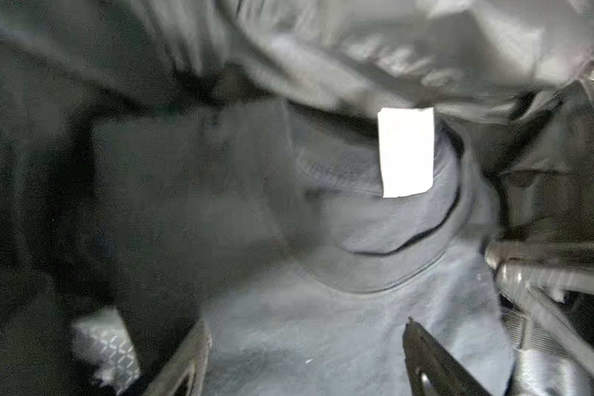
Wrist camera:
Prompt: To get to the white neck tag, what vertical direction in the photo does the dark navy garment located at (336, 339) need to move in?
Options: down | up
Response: up

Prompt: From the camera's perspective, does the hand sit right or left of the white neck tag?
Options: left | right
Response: left

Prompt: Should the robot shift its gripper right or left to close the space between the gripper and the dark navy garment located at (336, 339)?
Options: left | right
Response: right

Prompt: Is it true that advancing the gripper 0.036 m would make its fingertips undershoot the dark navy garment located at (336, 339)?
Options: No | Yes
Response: No

